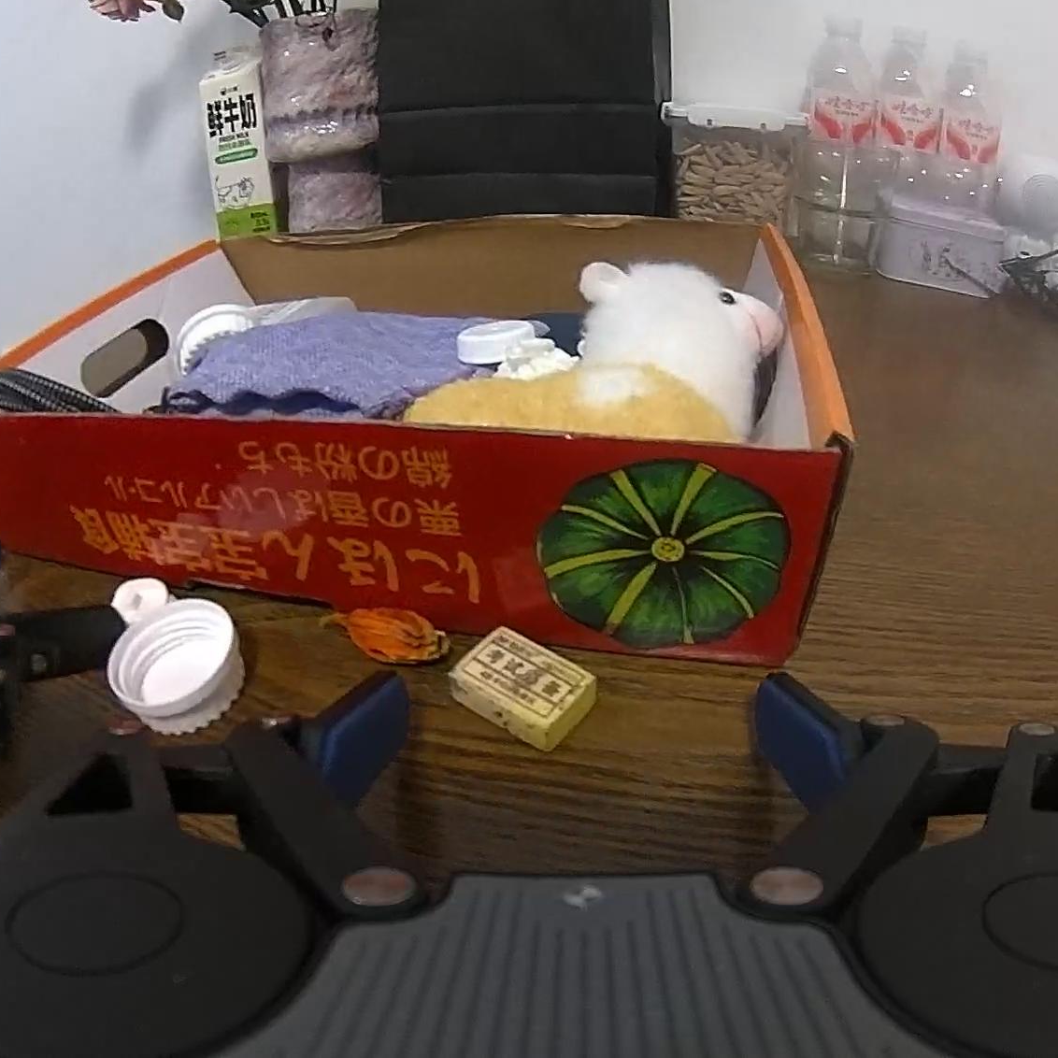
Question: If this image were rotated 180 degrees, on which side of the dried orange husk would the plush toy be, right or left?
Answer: Left.

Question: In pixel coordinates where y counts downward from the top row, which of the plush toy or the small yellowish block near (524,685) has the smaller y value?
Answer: The plush toy.

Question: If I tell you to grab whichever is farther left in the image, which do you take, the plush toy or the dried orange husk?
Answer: The dried orange husk.

